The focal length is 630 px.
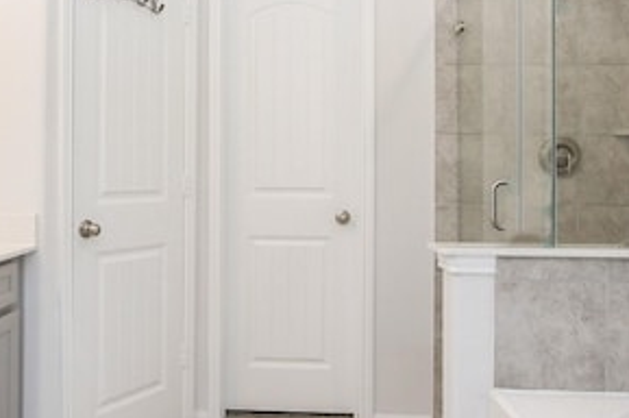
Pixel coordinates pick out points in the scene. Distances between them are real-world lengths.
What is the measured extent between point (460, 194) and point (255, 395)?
134cm

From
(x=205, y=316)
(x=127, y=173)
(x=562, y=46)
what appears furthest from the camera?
(x=205, y=316)

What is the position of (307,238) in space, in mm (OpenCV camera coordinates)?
(-47, 131, 3059)

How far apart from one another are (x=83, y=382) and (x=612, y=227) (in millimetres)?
1851

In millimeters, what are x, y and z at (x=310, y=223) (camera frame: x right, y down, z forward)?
(-36, 59, 3048)

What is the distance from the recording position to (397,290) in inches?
118

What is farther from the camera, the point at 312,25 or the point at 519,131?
the point at 312,25

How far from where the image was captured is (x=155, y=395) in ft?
8.72

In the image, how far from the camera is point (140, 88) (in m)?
2.48

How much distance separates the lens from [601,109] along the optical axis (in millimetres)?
2133

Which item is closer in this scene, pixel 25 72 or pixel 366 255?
pixel 25 72

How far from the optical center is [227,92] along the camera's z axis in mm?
2964

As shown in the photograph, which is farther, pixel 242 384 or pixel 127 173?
pixel 242 384

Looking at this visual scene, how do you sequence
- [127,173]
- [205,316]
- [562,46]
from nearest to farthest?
1. [562,46]
2. [127,173]
3. [205,316]

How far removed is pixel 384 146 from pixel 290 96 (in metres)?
0.50

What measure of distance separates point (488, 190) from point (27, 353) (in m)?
1.82

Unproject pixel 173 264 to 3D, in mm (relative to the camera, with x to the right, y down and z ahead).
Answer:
(-619, 233, 2703)

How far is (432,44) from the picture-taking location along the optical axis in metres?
2.91

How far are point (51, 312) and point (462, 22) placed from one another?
208 cm

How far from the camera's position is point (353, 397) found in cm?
311

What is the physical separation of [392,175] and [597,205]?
1.03 meters

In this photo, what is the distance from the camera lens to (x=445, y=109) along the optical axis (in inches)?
115

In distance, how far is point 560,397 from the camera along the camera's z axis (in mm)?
1856
